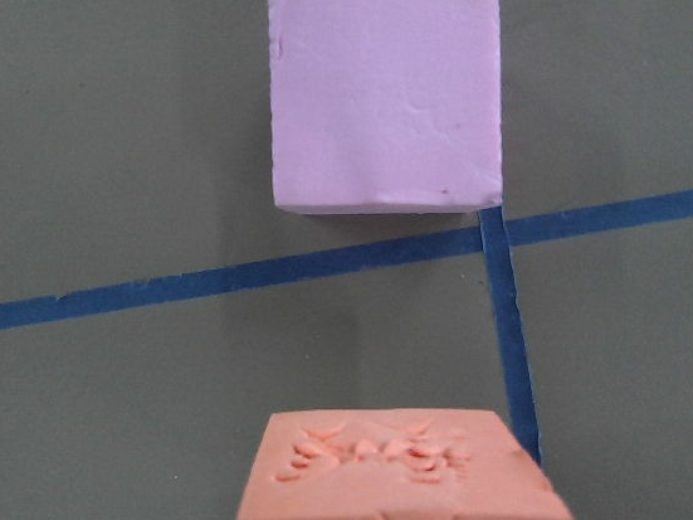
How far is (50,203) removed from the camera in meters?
0.22

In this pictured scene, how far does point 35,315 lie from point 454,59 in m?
0.18

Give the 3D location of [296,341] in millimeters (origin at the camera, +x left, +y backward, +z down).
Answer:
(19, -221, 31)

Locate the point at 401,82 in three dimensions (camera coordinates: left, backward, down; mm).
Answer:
(-15, -158, -48)

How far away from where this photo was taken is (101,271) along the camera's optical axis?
0.22m

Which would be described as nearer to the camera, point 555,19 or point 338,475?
point 338,475

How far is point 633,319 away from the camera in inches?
8.48

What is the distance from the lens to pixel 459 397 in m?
0.22

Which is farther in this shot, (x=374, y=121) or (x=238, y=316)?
(x=238, y=316)

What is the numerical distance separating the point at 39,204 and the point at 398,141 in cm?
14.5

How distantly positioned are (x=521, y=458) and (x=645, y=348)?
0.11 m

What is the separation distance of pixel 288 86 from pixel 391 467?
0.10m

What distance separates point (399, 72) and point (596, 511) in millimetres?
176

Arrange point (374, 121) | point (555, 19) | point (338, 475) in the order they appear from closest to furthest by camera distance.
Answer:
point (338, 475)
point (374, 121)
point (555, 19)

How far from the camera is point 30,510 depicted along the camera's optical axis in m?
0.23

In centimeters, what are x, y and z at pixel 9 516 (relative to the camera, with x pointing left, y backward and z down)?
(13.2, -22.9, 10.0)

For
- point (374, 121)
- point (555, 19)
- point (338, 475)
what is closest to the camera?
point (338, 475)

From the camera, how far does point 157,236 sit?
0.22 metres

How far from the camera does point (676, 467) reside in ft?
0.71

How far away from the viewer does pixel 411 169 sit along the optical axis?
0.16 meters

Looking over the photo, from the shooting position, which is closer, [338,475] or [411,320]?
[338,475]

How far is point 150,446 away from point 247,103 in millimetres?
135

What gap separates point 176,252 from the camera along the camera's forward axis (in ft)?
0.72
